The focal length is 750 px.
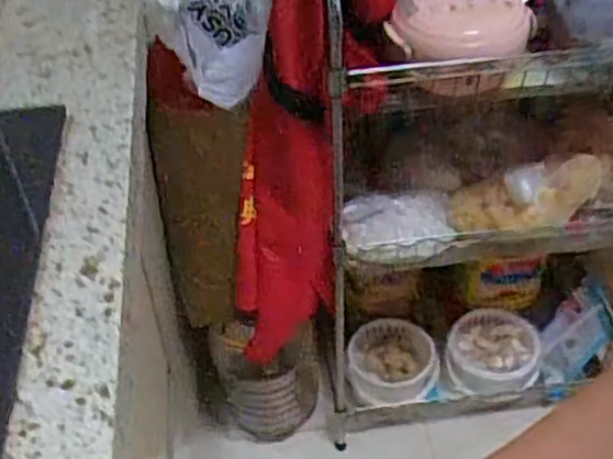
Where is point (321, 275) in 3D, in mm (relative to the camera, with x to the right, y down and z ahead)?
(20, 61, 1003)

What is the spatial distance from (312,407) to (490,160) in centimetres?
49.5

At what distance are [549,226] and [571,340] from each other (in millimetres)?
351

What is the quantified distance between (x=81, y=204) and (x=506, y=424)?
3.135ft

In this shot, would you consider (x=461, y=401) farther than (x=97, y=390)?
Yes

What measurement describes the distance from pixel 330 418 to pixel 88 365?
85.5 centimetres

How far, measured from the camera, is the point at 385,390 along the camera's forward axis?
1.205m

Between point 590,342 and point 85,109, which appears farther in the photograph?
point 590,342

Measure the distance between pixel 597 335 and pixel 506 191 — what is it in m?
0.419

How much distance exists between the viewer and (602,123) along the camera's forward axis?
3.141 ft

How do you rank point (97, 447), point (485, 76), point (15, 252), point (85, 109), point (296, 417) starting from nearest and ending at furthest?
1. point (97, 447)
2. point (15, 252)
3. point (85, 109)
4. point (485, 76)
5. point (296, 417)

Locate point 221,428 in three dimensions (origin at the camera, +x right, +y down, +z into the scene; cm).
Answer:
(-13.6, 31.8, 119.5)

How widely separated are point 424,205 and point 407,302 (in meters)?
0.300

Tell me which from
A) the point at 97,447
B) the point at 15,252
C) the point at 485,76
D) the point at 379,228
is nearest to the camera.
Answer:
the point at 97,447

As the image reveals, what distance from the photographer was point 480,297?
1279 mm

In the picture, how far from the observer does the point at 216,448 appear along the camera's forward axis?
1208 millimetres

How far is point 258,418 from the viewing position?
118.9 centimetres

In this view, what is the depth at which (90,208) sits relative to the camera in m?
0.527

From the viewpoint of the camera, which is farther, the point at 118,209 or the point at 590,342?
the point at 590,342

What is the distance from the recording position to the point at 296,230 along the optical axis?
952mm

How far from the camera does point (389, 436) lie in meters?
1.260

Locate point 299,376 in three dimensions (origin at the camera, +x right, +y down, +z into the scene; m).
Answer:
(-0.011, 0.221, 1.132)

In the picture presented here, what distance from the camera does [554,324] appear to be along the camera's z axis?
125.4 cm
